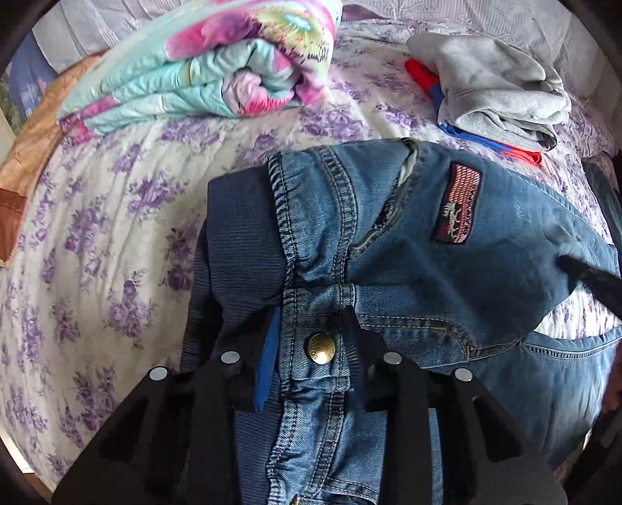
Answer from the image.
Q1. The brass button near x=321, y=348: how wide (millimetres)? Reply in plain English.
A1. A grasp on the brass button near x=321, y=348 requires a jaw opening of about 14 mm.

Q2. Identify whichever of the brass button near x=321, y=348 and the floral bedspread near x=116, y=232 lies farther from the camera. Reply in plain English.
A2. Comparing the brass button near x=321, y=348 with the floral bedspread near x=116, y=232, the object at greater depth is the floral bedspread.

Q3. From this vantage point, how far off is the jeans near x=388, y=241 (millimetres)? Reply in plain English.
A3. Measured from the camera, the jeans near x=388, y=241 is 131 mm away.

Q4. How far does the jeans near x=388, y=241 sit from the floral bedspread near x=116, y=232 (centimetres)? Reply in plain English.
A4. A string stretched from the floral bedspread near x=116, y=232 to the jeans near x=388, y=241 would measure 21.2 cm.

